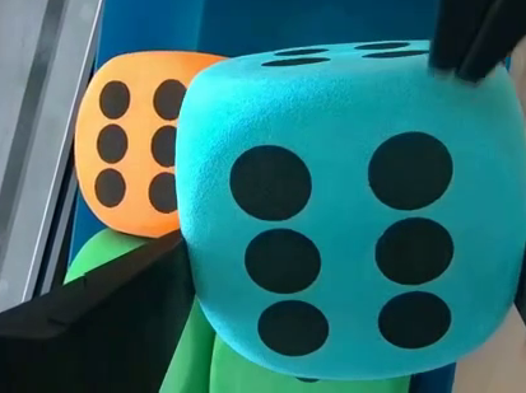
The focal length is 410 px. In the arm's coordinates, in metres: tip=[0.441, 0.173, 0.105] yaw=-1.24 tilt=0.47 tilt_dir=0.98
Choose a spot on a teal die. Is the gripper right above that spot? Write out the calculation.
Teal die: at (350, 201)
Spot straight below the gripper: (353, 239)
Gap right in the picture ~ 0.005 m
Gap up in the picture ~ 0.011 m
Picture right, in the arm's axes = (cos(yaw), sin(yaw)) = (cos(-1.24), sin(-1.24)) = (0.325, -0.946)
Picture up, in the arm's axes = (-sin(yaw), cos(yaw)) = (0.946, 0.325)
Move = gap right * picture right + gap up * picture up = 0.005 * (0.325, -0.946) + 0.011 * (0.946, 0.325) = (0.012, -0.001) m
New position = tip + move = (0.441, 0.173) + (0.012, -0.001) = (0.453, 0.172) m
Distance to move = sqrt(0.012**2 + (-0.001)**2) = 0.012 m
Lined up (within 0.02 m)? 0.012 < 0.02, so yes
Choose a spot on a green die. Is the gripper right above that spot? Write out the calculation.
Green die: at (190, 349)
Spot straight below the gripper: (353, 239)
Gap right in the picture ~ -0.075 m
Gap up in the picture ~ -0.052 m
Picture right, in the arm's axes = (cos(yaw), sin(yaw)) = (cos(-1.24), sin(-1.24)) = (0.325, -0.946)
Picture up, in the arm's axes = (-sin(yaw), cos(yaw)) = (0.946, 0.325)
Move = gap right * picture right + gap up * picture up = -0.075 * (0.325, -0.946) + (-0.052) * (0.946, 0.325) = (-0.074, 0.054) m
New position = tip + move = (0.441, 0.173) + (-0.074, 0.054) = (0.367, 0.227) m
Distance to move = sqrt((-0.074)**2 + 0.054**2) = 0.092 m
Lined up (within 0.02 m)? 0.092 >= 0.02, so no
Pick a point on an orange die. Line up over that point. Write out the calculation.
Orange die: at (133, 137)
Spot straight below the gripper: (353, 239)
Gap right in the picture ~ -0.102 m
Gap up in the picture ~ 0.033 m
Picture right, in the arm's axes = (cos(yaw), sin(yaw)) = (cos(-1.24), sin(-1.24)) = (0.325, -0.946)
Picture up, in the arm's axes = (-sin(yaw), cos(yaw)) = (0.946, 0.325)
Move = gap right * picture right + gap up * picture up = -0.102 * (0.325, -0.946) + 0.033 * (0.946, 0.325) = (-0.002, 0.107) m
New position = tip + move = (0.441, 0.173) + (-0.002, 0.107) = (0.439, 0.280) m
Distance to move = sqrt((-0.002)**2 + 0.107**2) = 0.107 m
Lined up before moving (within 0.02 m)? 0.107 >= 0.02, so no
